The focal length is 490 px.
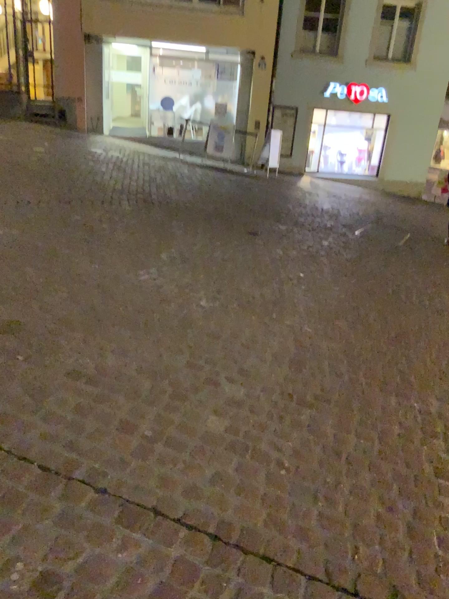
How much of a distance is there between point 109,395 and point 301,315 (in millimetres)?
1717

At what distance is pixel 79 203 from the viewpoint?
4.91m

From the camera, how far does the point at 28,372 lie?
232 cm

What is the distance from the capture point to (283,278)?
14.1 feet

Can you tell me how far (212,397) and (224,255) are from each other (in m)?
2.39

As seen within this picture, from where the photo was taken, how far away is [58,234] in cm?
417

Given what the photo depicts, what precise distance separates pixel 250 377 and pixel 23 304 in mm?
1471

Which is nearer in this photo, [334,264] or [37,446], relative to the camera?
[37,446]

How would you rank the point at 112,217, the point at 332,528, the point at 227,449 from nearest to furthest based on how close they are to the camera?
the point at 332,528 < the point at 227,449 < the point at 112,217

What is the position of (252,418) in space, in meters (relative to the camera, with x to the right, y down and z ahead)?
(0.13, 0.57, 2.26)

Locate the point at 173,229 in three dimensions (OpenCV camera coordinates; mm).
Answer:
(-499, -628, 4887)

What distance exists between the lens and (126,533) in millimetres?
1547

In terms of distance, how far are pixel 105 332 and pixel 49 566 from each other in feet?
5.08

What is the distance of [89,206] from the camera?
4902 mm

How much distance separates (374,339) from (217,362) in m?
1.26

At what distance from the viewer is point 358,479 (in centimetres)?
198

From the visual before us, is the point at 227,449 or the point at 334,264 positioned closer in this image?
the point at 227,449

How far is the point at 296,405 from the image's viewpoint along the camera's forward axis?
243 cm

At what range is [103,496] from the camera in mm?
1666

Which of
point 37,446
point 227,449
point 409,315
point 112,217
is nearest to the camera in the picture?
point 37,446

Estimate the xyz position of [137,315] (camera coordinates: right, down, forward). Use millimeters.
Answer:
(-536, 144, 3098)

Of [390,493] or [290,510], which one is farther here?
[390,493]

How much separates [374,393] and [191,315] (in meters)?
1.23
